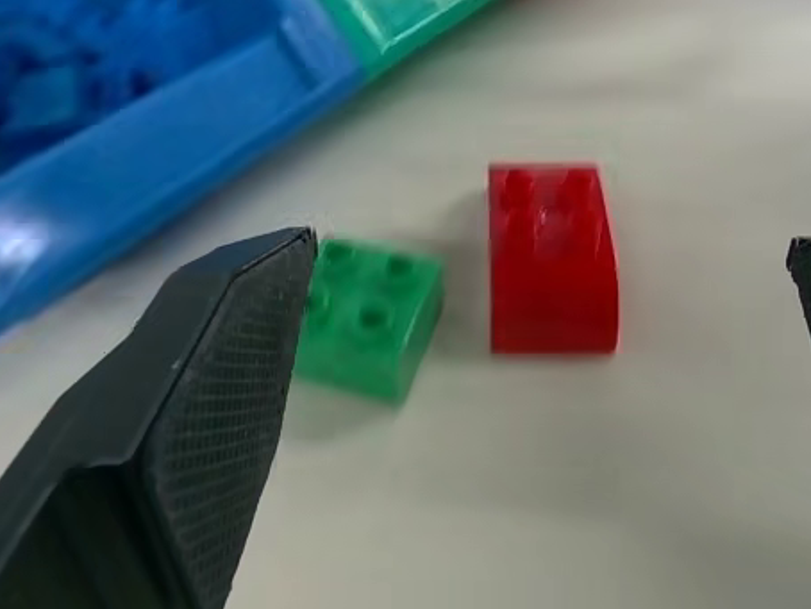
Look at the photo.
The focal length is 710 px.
Input: the red block at (554,304), width
A rough figure will do.
Output: ~3 centimeters.
